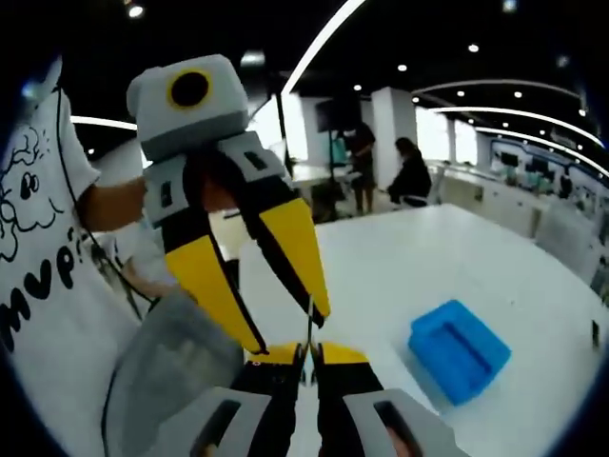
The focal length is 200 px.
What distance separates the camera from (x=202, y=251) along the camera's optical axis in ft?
0.285

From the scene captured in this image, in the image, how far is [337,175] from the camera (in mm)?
2107

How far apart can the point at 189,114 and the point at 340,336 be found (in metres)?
0.371

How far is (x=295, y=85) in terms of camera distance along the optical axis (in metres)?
3.014

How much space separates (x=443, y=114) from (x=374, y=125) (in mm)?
2326

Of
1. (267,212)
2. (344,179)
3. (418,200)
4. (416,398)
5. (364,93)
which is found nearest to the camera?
(267,212)

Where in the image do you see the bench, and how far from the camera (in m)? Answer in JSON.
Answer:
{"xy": [399, 258], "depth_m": 0.543}

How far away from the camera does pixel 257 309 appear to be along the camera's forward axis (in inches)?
16.32

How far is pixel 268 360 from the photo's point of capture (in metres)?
0.082

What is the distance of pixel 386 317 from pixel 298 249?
333 mm

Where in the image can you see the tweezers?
(309, 323)

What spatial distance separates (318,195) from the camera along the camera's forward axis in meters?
2.655

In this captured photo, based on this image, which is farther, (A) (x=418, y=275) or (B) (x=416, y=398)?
(A) (x=418, y=275)

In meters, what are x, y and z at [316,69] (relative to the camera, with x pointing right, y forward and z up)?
(0.151, 2.460, 2.909)

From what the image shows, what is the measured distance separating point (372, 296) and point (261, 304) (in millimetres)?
249

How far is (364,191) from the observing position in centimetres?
263.8

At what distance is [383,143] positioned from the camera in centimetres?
338.8

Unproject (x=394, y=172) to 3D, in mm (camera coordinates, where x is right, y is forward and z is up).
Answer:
(1646, 3411, 1313)

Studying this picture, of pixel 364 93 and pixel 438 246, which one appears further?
pixel 364 93
